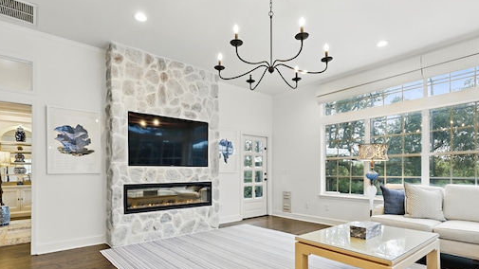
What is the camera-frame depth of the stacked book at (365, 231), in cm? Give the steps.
Edge pixels: (349, 230), (381, 230)
Physical size parallel to the image plane ≈ 31.2 cm
Apparent size = 381 - 349 = 32 px
Focal length ≈ 270 px
Depth = focal length × physical size / apparent size = 270 × 31.2 / 32 = 263.2 cm
